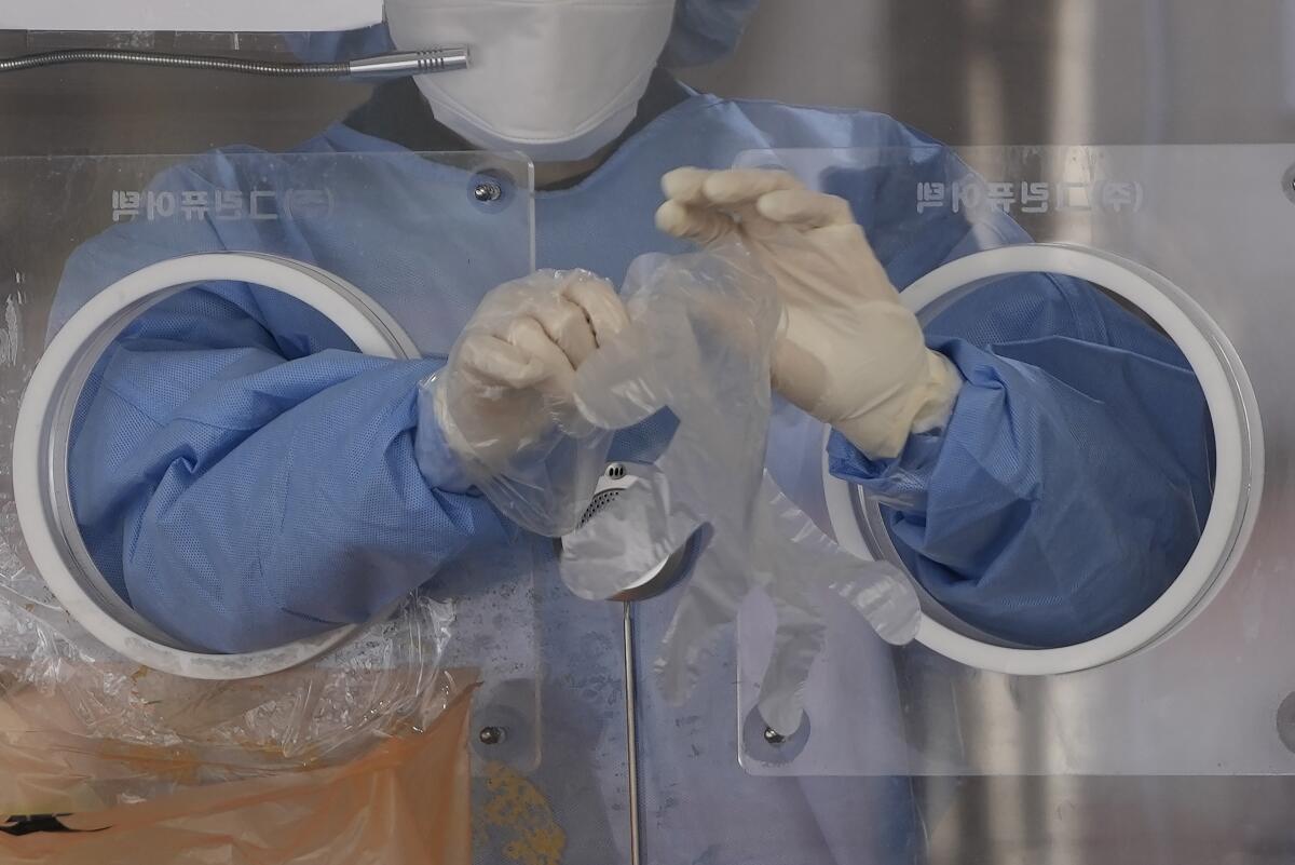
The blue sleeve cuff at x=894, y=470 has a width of 0.08 meters.
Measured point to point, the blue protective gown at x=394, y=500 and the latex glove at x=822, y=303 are 0.24 meters apart.
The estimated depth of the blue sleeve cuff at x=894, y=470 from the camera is 0.98 meters.
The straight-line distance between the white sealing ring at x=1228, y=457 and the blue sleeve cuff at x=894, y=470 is 0.19 meters.
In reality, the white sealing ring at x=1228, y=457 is 0.24 meters wide.
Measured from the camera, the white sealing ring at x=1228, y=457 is 1.02 meters away.
